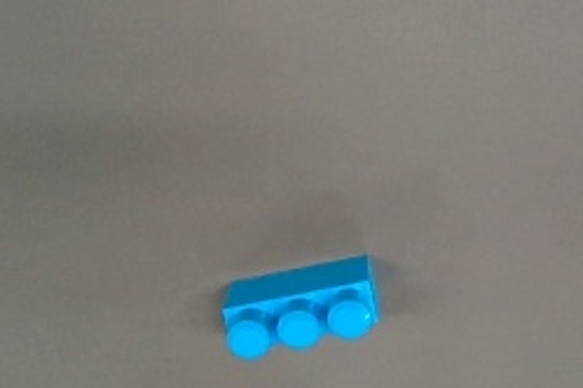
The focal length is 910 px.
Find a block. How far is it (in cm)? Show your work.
Position in the image: (289, 307)
Edges: (226, 323), (377, 293)
Span in the image = √((377 − 226)² + (323 − 293)²) = 154 px
Actual span ≈ 9.5 cm
Depth = focal length × actual span ÷ span in the image = 910 × 9.5 ÷ 154 = 56.1 cm
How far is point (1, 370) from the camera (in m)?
0.613
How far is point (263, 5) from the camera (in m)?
0.557
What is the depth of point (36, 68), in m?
0.559
